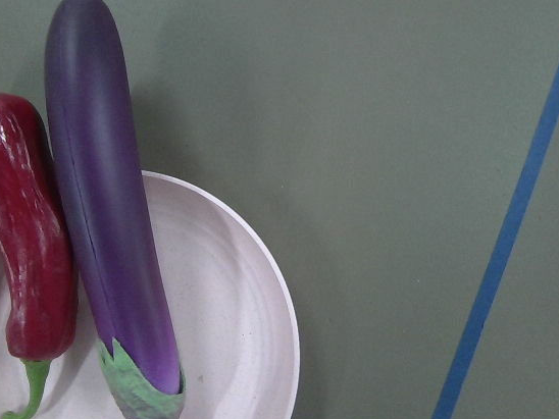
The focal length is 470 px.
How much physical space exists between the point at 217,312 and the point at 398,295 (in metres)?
0.11

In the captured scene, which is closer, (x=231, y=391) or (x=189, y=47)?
(x=231, y=391)

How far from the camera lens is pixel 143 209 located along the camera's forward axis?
240mm

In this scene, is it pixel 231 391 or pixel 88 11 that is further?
pixel 231 391

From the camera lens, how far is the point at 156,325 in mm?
240

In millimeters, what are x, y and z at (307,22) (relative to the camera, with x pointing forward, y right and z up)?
(303, 18, 121)

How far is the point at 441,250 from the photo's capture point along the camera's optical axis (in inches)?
11.22

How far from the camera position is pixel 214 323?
27.6 centimetres

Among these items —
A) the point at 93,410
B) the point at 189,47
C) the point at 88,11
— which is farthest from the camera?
the point at 189,47

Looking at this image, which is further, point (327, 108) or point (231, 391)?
point (327, 108)

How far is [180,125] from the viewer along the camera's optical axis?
29.6 centimetres

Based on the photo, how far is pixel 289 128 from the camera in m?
0.29

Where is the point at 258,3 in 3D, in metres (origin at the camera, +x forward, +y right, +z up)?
(0.305, -0.014, 0.134)

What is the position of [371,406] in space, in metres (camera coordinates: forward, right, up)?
(0.276, 0.053, -0.113)

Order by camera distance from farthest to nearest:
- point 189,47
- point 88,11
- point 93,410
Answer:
1. point 189,47
2. point 93,410
3. point 88,11

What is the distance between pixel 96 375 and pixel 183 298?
6.5 cm

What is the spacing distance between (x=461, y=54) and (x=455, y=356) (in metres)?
0.19

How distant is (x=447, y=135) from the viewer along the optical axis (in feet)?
0.96

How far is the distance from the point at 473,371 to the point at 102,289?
21.2cm

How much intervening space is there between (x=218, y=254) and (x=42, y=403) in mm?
130

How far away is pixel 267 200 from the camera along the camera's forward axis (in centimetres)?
29.0

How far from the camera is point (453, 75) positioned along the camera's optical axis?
0.975 ft
